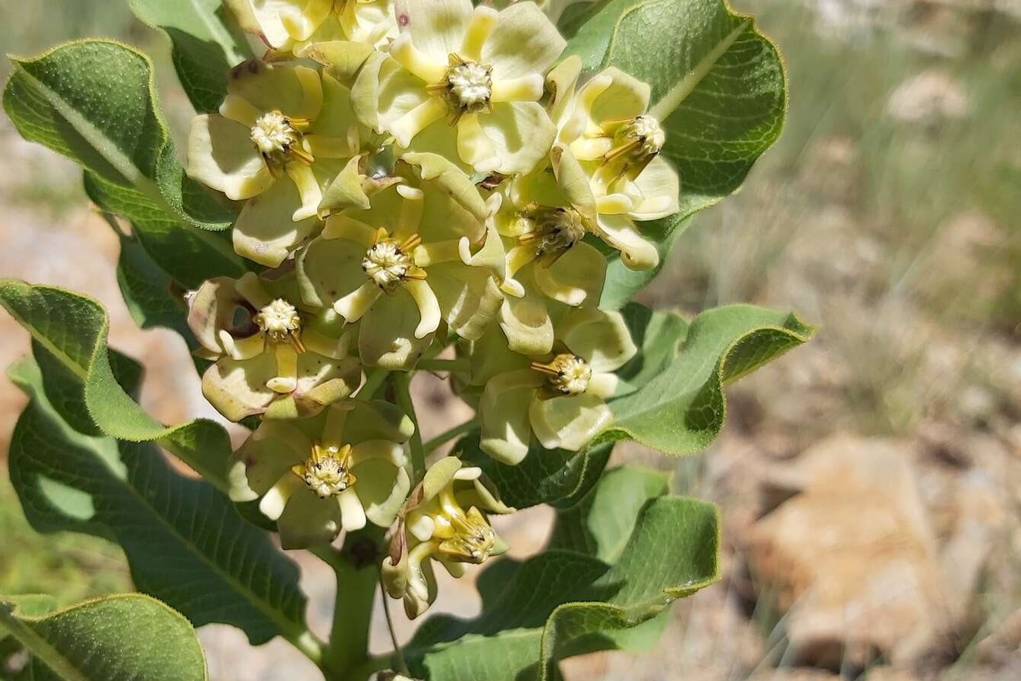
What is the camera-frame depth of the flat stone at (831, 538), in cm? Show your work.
Edges: (843, 436), (843, 670)
Actual size across the line of sight: about 11.0 cm
Size in pixels = 670 - 436 = 234 px
Focal length: about 1240 px
Distance = focal length * actual size / size in pixels = 1240 * 11.0 / 234 = 58.3 cm
